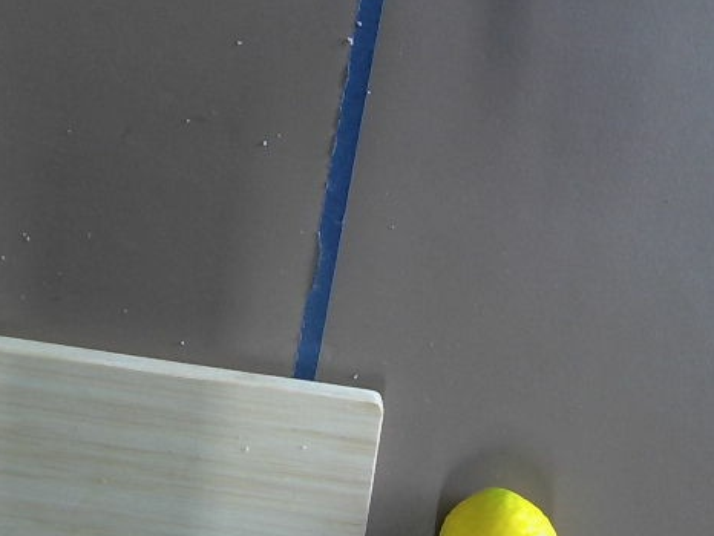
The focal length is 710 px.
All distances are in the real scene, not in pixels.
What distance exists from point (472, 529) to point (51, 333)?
201 mm

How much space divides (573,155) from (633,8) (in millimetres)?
66

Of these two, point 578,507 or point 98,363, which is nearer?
point 98,363

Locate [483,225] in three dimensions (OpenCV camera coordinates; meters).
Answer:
(0.055, -0.018, 0.309)

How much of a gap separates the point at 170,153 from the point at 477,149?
0.132 meters

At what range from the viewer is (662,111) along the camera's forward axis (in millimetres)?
300

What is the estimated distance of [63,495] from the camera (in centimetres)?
31.5

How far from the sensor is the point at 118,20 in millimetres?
295

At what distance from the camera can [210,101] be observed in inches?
11.82

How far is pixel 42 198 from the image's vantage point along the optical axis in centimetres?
30.8

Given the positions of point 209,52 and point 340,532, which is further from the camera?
point 340,532

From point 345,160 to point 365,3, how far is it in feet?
0.217

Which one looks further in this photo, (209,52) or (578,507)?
(578,507)

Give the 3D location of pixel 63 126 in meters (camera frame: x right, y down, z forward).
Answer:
(-0.126, -0.061, 0.302)

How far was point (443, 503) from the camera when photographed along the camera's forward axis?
0.330 m

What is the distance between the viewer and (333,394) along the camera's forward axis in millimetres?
312

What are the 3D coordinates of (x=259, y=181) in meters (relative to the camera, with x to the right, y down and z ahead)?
(-0.042, -0.038, 0.306)

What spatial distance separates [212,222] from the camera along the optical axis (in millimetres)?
309

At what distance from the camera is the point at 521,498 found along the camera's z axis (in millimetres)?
310

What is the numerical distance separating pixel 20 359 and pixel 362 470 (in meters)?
0.154

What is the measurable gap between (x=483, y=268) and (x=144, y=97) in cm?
16.4
